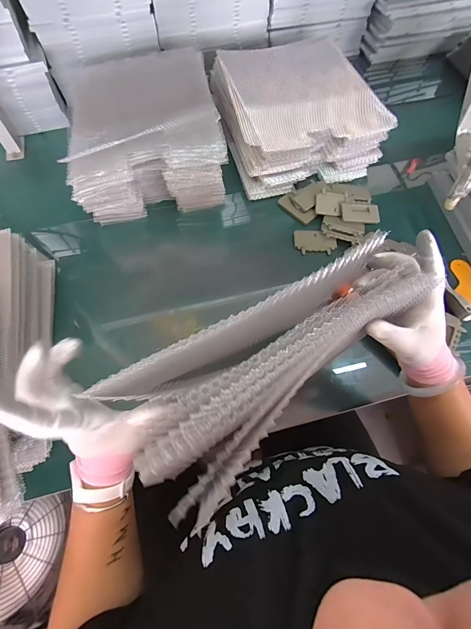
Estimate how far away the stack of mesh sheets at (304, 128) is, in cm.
72.7
